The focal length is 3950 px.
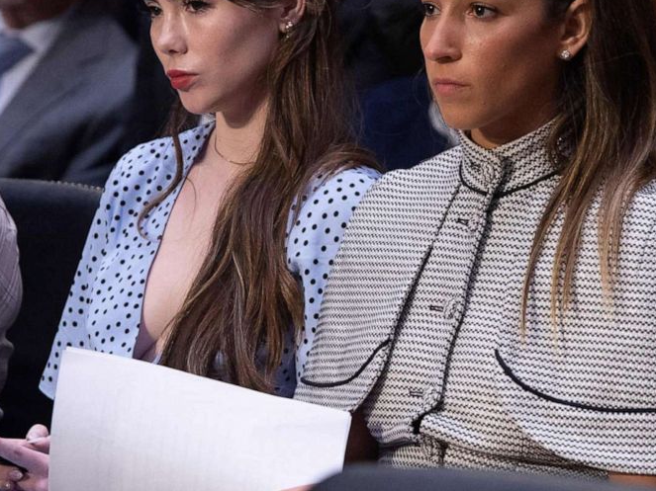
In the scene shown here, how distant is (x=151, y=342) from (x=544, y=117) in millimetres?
751

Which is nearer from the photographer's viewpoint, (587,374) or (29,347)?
(587,374)

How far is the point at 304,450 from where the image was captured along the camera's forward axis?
4134 millimetres

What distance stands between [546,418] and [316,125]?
982 mm

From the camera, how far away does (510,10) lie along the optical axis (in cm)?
442

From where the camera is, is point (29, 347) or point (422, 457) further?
point (29, 347)

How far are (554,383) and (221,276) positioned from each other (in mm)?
780

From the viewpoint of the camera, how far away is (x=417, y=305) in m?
4.55

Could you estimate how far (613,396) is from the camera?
4183 millimetres

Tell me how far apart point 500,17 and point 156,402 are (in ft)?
1.98

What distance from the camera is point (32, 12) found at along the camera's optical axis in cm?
837

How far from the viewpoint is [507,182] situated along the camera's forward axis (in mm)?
4560

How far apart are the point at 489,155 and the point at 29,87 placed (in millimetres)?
3601

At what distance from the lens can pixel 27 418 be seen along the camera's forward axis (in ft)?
18.2

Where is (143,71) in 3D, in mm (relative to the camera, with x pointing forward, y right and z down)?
(7299, -339, -321)

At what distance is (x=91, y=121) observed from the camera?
7864mm

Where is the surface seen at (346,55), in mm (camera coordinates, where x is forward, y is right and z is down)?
(6937, 33, -333)

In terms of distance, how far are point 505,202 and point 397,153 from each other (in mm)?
1874

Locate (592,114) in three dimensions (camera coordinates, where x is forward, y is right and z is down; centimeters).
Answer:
(443, 30, -15)

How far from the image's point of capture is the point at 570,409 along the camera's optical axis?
13.8ft
